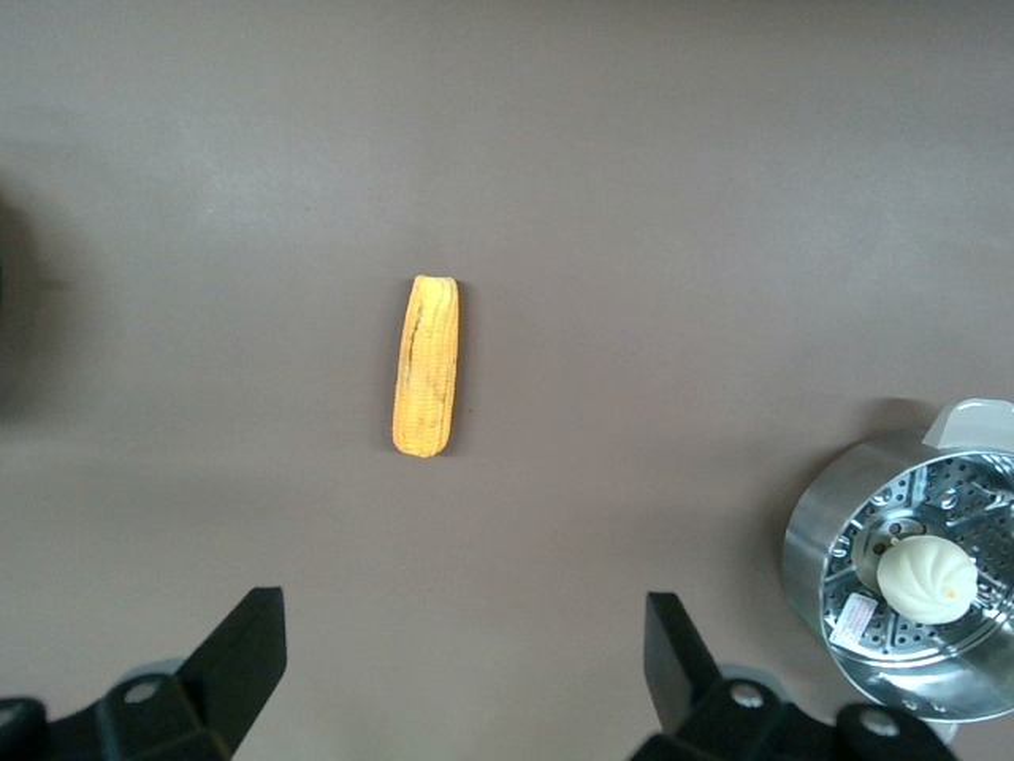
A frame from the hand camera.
Prompt: To place the perforated steel steamer at the yellow corn, which direction across the image would it travel, left or right?
Response: Left.

Prompt: To put the perforated steel steamer at the yellow corn, which way in the frame must it move? Answer with up or down.
Response: Up.

Prompt: Quick check: is the yellow corn more than 2 centimetres wide?
Response: Yes.

